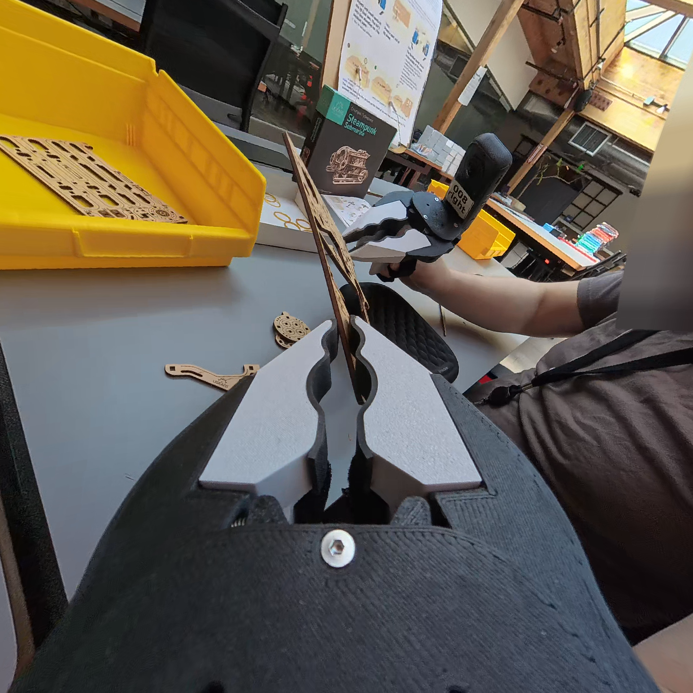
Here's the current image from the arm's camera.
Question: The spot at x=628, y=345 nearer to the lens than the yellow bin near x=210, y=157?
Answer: no

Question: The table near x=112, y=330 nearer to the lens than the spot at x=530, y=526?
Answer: no

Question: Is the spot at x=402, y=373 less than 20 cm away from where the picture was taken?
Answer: yes

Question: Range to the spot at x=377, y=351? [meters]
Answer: approximately 0.107 m

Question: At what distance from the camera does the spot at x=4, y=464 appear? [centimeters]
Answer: approximately 14.7 cm

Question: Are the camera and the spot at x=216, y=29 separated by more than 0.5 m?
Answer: yes

